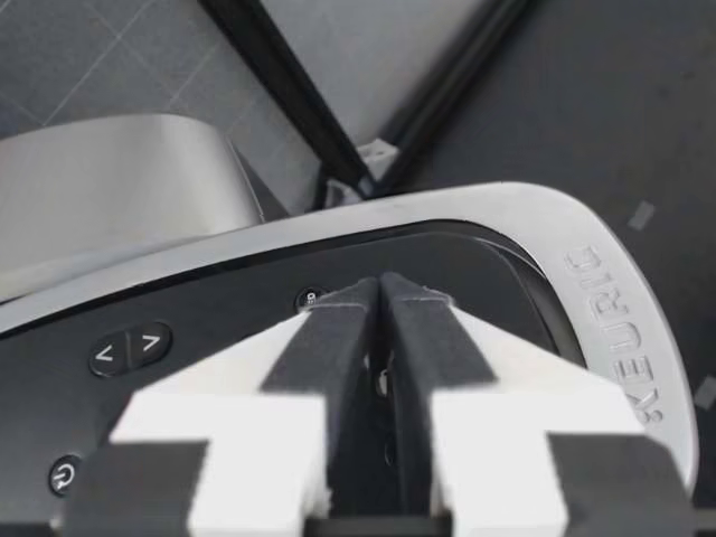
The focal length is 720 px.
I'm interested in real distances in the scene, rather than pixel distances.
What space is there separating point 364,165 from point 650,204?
18.0 cm

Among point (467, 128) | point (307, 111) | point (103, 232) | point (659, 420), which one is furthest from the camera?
point (467, 128)

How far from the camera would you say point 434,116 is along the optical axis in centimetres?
49.4

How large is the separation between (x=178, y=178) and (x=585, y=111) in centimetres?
32.7

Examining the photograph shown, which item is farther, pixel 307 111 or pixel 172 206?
pixel 307 111

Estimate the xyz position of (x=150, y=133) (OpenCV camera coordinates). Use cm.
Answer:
(-7.2, -4.1, 22.5)

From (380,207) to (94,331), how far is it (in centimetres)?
7.8

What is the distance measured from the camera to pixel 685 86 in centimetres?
45.3

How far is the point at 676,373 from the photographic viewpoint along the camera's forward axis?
160 mm

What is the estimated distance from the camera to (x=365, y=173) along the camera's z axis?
0.46 m

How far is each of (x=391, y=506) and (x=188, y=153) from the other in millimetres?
130

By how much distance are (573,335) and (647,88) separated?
1.142 ft

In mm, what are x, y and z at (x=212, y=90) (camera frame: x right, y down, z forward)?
(-84, -87, 355)

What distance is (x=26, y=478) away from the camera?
0.17 m

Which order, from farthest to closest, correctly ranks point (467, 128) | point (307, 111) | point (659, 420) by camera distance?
point (467, 128) > point (307, 111) > point (659, 420)

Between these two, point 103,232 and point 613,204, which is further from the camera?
point 613,204

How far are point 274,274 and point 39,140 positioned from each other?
10.2cm

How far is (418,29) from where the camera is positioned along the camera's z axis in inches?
18.13

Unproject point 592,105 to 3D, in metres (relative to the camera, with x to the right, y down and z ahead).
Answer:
(0.139, -0.105, 0.469)

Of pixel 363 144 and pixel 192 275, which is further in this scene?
pixel 363 144

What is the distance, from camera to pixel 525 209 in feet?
0.58

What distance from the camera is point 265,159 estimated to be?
41.0cm

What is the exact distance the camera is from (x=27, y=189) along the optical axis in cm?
21.4
